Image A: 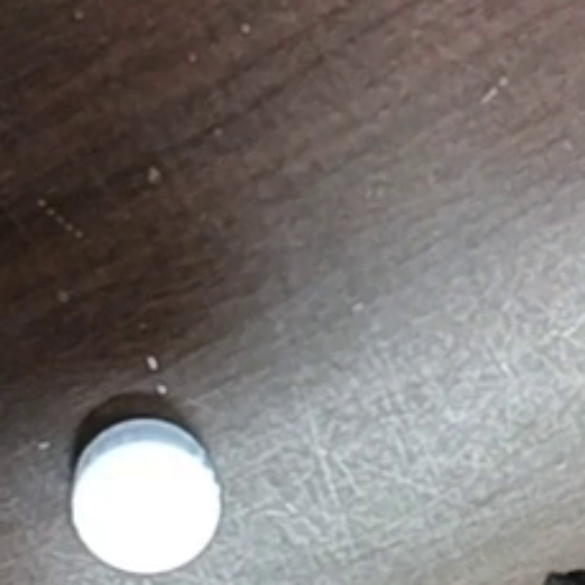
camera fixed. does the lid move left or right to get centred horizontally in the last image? Right
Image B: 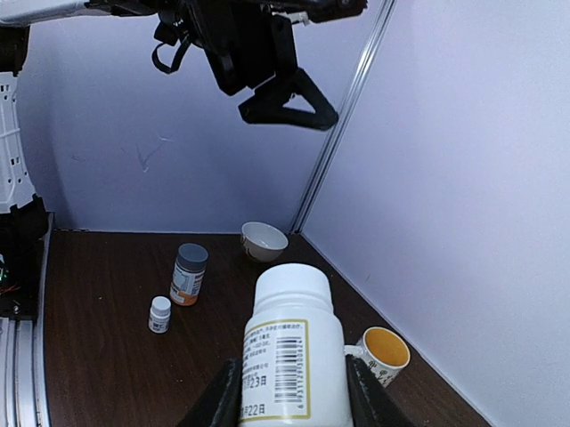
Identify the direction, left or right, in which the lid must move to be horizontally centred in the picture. Right
